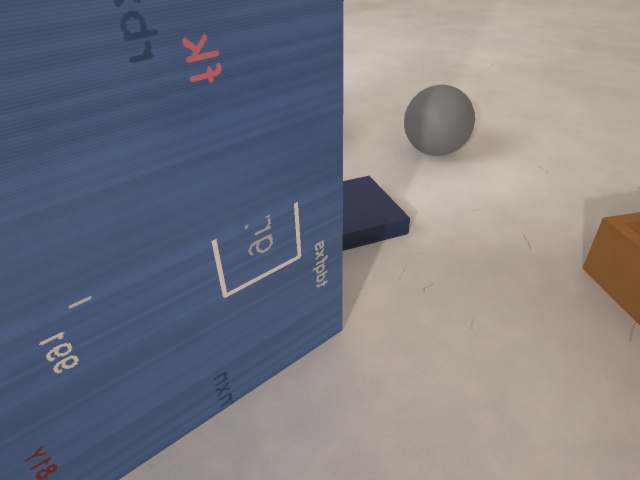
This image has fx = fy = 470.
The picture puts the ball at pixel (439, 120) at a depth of 10.6 inches.
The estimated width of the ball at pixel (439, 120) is 1.6 inches.
